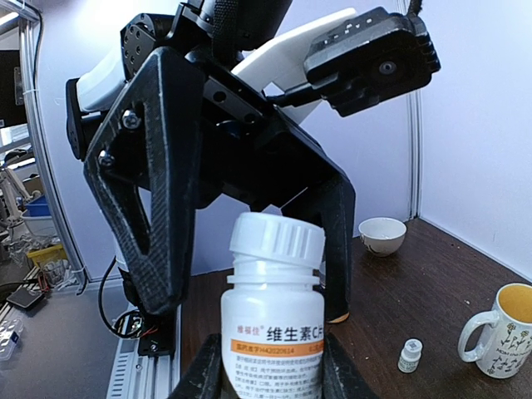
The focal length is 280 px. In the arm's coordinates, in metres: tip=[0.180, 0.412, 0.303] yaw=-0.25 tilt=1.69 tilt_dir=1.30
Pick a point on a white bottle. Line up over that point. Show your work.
White bottle: pixel (272, 311)
Going straight down, the gripper lands at: (274, 348)
Error right in the picture ≈ 0.004 m
Error up in the picture ≈ -0.015 m, after correcting for the viewing angle (in raw pixels, the point is above the landing spot)
Picture right, in the arm's axes = (cos(yaw), sin(yaw)) = (cos(-0.25), sin(-0.25)) = (0.969, -0.247)
Picture up, in the arm's axes = (-sin(yaw), cos(yaw)) = (0.247, 0.969)
Move = error right × picture right + error up × picture up = 0.004 × (0.969, -0.247) + (-0.015) × (0.247, 0.969) = (0.000, -0.016) m
New position = tip + move = (0.180, 0.412) + (0.000, -0.016) = (0.180, 0.396) m
Length of the move = √(0.000² + (-0.016)²) = 0.016 m
Lined up before the move (within 0.02 m)? 0.016 < 0.02, so yes
